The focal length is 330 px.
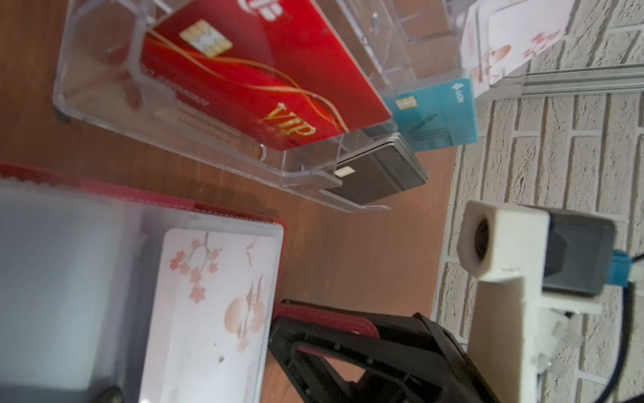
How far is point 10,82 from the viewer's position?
0.065m

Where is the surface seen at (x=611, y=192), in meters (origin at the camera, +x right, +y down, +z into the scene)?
(0.523, -0.014, 0.668)

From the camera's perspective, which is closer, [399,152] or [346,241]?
[399,152]

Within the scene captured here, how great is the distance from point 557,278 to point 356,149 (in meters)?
0.090

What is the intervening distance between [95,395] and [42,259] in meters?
0.042

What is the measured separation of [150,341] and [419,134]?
0.168 m

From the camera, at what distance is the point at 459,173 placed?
78.1 cm

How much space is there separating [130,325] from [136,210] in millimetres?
32

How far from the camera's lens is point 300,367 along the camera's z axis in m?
0.154

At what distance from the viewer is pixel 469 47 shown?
5.80 inches

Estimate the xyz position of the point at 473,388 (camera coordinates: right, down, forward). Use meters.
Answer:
(0.061, 0.072, 0.140)

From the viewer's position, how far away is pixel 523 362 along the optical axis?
129 millimetres

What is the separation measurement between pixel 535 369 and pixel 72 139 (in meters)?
0.170

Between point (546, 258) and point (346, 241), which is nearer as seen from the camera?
point (546, 258)

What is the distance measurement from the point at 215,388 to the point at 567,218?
0.142 m

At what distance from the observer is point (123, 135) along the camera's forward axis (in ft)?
0.292

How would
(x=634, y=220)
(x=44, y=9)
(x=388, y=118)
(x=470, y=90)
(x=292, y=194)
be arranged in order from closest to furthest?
1. (x=44, y=9)
2. (x=388, y=118)
3. (x=470, y=90)
4. (x=292, y=194)
5. (x=634, y=220)

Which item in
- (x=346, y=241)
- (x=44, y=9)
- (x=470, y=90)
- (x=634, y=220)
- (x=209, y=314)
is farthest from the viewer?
(x=634, y=220)

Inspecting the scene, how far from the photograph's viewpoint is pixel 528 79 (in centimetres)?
74.3

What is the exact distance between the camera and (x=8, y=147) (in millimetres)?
66

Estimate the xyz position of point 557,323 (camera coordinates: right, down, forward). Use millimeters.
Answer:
(91, 45, 138)

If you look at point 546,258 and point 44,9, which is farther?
point 546,258

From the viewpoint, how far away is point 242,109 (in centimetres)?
11.2
